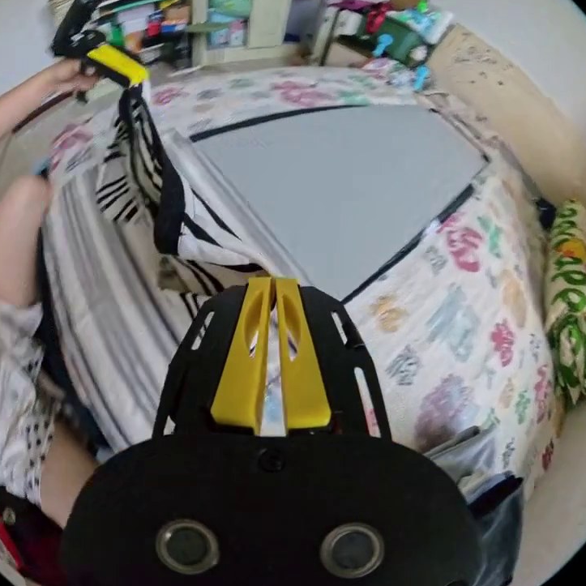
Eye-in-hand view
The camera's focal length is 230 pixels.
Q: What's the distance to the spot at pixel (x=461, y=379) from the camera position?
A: Around 490 millimetres
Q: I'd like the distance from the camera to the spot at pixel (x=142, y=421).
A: Around 318 millimetres
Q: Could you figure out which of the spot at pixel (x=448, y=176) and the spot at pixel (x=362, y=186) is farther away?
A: The spot at pixel (x=448, y=176)
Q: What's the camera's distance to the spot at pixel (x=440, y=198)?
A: Around 667 millimetres
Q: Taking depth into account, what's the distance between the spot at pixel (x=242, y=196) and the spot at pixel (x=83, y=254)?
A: Around 396 millimetres
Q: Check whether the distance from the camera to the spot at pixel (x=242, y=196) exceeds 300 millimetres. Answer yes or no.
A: Yes
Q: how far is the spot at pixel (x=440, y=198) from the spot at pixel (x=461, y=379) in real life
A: Around 579 millimetres
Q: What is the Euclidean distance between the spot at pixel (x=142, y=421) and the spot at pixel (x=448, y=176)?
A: Around 1228 millimetres
